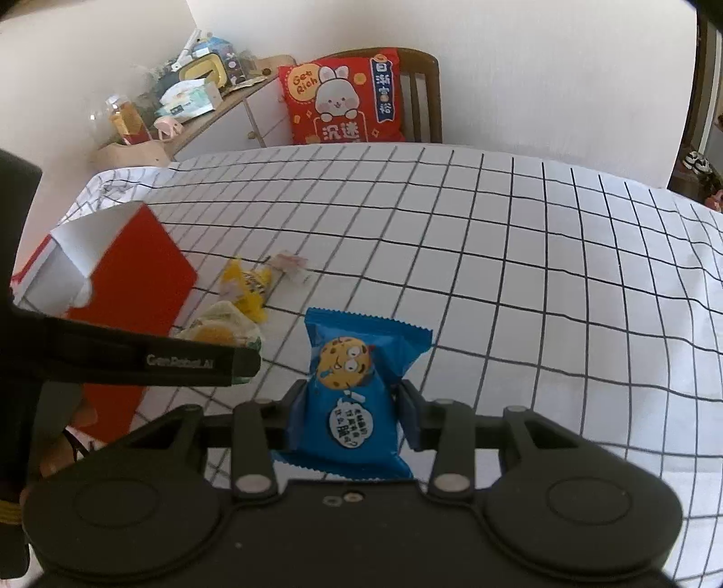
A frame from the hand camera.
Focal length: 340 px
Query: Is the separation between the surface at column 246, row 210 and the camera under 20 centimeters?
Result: No.
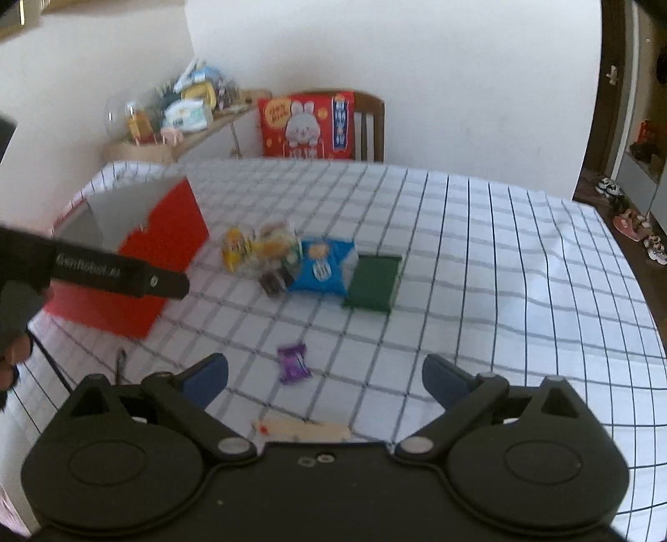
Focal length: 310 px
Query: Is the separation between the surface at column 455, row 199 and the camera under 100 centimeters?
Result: Yes.
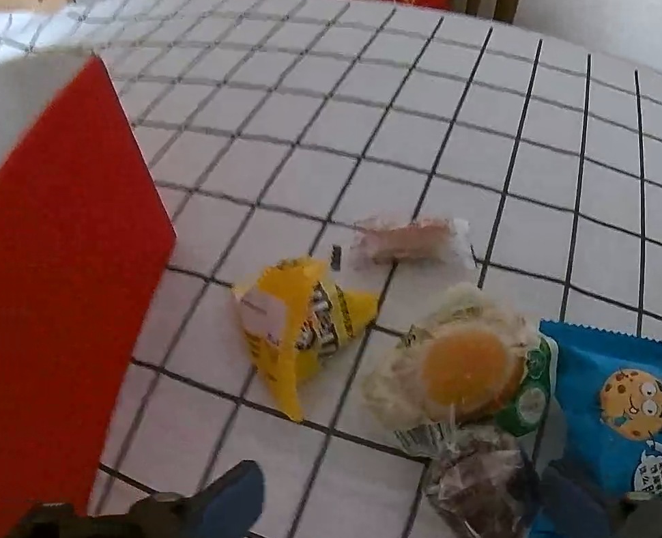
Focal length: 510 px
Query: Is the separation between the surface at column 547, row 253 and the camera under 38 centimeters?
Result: Yes.
